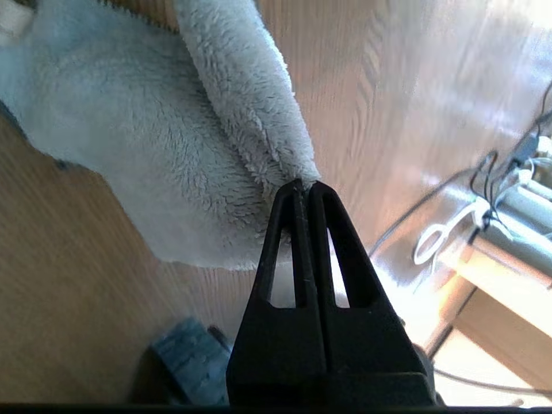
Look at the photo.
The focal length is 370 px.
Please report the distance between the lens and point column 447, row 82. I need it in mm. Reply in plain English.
From where the picture was taken, point column 447, row 82 is about 576 mm away.
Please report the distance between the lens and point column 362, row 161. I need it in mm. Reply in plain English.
From where the picture was taken, point column 362, row 161 is about 523 mm away.
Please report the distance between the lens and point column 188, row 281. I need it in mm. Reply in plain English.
From where the picture was taken, point column 188, row 281 is about 396 mm away.
